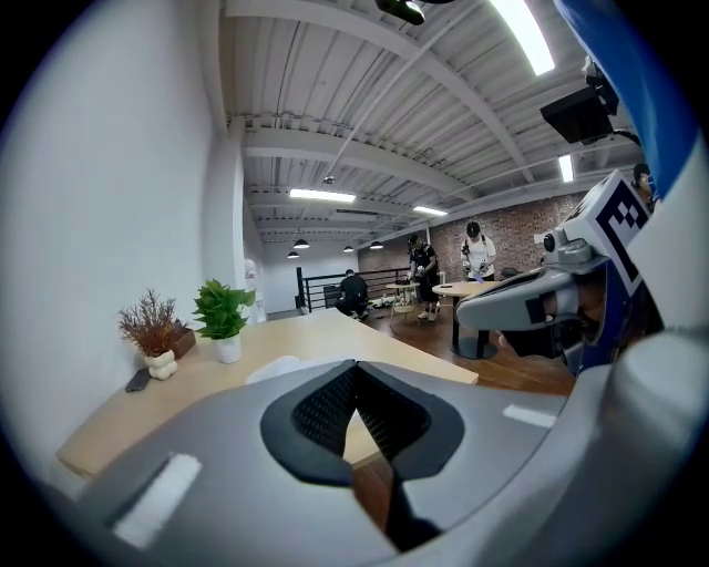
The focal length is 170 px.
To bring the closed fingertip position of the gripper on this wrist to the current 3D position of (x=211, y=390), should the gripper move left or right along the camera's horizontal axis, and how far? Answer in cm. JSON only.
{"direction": "left", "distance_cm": 38.0}

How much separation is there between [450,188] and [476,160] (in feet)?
2.605

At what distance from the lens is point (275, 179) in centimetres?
285.0

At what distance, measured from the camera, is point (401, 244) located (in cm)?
521.9

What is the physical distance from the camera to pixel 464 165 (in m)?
2.542

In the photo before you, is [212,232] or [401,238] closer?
[212,232]

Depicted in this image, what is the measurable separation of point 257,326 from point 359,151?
2536mm

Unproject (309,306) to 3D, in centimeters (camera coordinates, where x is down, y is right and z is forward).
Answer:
(63.8, -99.8, 394.7)

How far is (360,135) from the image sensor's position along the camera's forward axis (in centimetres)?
197.6

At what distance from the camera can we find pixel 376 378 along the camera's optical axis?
0.084 metres

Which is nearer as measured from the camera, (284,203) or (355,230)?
(284,203)

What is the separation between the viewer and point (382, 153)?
223.3cm

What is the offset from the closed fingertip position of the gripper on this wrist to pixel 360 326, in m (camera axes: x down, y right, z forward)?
(0.176, 0.040, 0.699)

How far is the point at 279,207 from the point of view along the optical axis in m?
4.166

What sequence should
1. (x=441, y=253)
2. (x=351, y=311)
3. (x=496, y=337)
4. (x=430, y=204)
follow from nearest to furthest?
(x=496, y=337), (x=351, y=311), (x=430, y=204), (x=441, y=253)

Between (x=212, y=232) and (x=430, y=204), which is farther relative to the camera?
(x=430, y=204)

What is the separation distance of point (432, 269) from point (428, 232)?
3050 millimetres

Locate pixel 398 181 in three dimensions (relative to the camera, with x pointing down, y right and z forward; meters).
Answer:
(-2.185, 1.044, 3.302)

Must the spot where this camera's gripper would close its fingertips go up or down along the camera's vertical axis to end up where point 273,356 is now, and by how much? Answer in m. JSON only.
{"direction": "down", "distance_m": 0.219}

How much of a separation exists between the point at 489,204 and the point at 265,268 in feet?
22.487

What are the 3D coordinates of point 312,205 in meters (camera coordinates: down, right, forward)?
(-1.859, -0.944, 3.909)

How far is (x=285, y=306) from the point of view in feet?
16.813

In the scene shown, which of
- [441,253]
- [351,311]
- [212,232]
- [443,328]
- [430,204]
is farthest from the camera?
[441,253]

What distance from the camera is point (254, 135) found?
1524 mm

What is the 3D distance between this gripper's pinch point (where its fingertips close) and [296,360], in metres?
0.440

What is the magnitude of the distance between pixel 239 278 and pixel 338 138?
223.8 cm

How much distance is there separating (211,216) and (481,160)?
4.238 m
